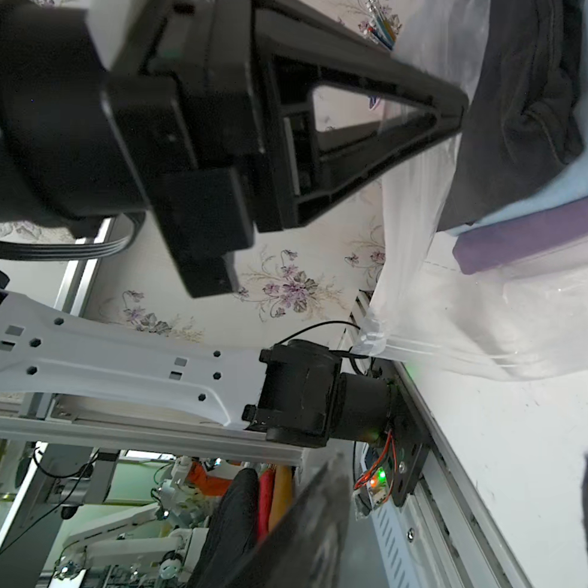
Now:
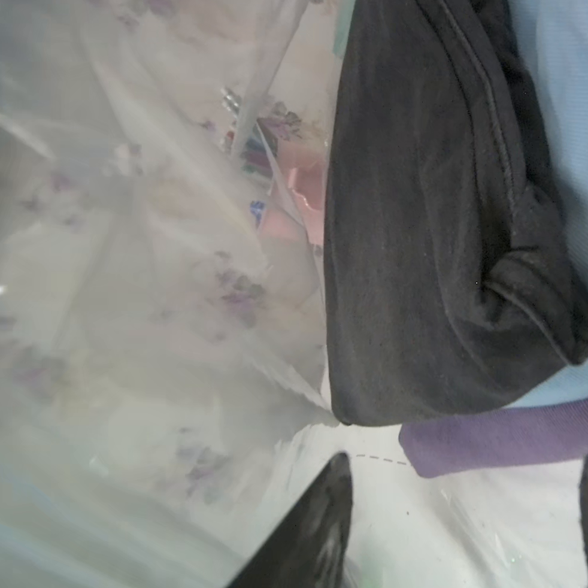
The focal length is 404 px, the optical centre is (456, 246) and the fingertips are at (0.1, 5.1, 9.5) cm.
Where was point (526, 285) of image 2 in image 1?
[544, 112]
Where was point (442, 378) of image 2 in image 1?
[491, 178]
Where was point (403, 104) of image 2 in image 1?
[500, 17]
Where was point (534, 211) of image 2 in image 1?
[558, 80]
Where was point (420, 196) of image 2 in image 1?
[499, 70]
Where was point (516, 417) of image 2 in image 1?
[529, 219]
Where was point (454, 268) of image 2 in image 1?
[510, 106]
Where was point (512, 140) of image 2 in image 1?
[557, 43]
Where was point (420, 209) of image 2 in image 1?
[496, 78]
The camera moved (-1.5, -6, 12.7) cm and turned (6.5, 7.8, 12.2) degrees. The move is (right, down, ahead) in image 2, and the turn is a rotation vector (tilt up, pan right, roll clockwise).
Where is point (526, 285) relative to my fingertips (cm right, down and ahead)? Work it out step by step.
In image 1: (544, 112)
Lens distortion: small, but non-square pixels can throw off triangulation
Depth ≈ 12.2 cm
Right of the camera = (x − centre x) × depth ÷ focal length = (526 − 456) × 12.2 ÷ 404 = 2.1 cm
Down from the camera = (y − centre y) × depth ÷ focal length = (285 − 246) × 12.2 ÷ 404 = 1.2 cm
From the fingertips = (right, down, depth) − fingertips = (2.1, 1.2, 12.2) − (0.1, 5.1, 9.5) = (2.0, -3.9, 2.7) cm
Between the fingers? no
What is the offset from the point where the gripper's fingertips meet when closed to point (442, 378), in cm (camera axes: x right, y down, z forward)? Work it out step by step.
In image 1: (491, 178)
Lens distortion: small, but non-square pixels can throw off triangulation
Depth ≈ 15.9 cm
Right of the camera ≈ -0.6 cm
Down from the camera ≈ 4.8 cm
From the fingertips = (right, down, depth) − fingertips = (-0.6, 4.8, 15.9) − (0.1, 5.1, 9.5) = (-0.7, -0.3, 6.4) cm
Between the fingers? no
